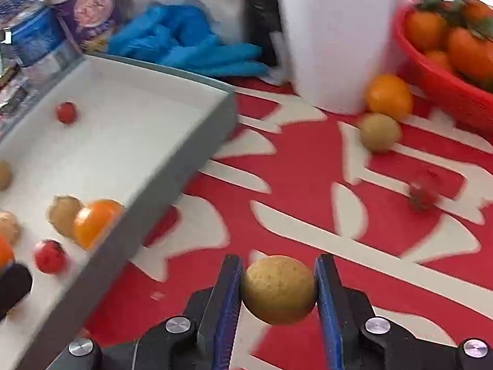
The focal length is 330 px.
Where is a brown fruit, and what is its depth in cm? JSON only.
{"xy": [379, 131], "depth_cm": 19.9}
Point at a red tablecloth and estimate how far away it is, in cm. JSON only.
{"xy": [459, 294], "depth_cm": 15.0}
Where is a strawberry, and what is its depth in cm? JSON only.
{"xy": [423, 193], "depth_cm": 17.2}
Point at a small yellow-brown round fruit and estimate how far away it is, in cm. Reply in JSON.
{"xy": [280, 288], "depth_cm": 10.2}
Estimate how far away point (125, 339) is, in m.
0.153
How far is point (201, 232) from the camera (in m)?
0.191
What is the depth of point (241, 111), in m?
0.252
